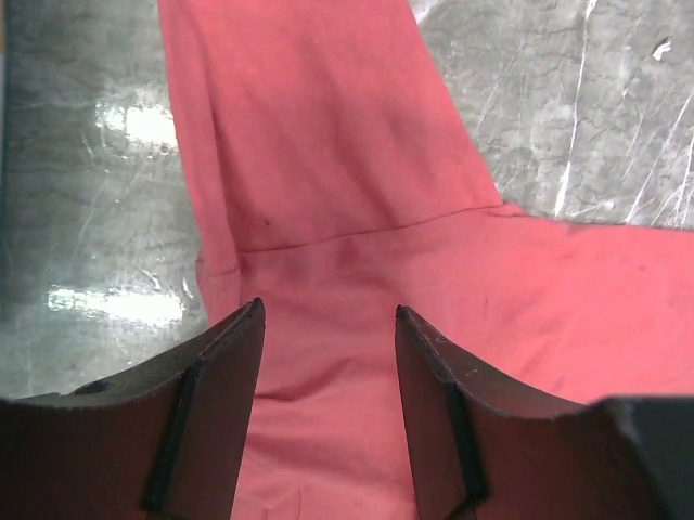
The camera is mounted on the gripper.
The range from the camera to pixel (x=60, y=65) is 178 millimeters.
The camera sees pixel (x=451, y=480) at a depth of 72 millimeters.
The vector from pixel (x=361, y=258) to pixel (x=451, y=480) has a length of 169 millimeters.
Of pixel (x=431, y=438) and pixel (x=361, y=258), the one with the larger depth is pixel (x=361, y=258).
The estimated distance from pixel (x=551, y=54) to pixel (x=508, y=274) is 128 millimeters.
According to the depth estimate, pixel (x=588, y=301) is 289 millimeters from the camera.
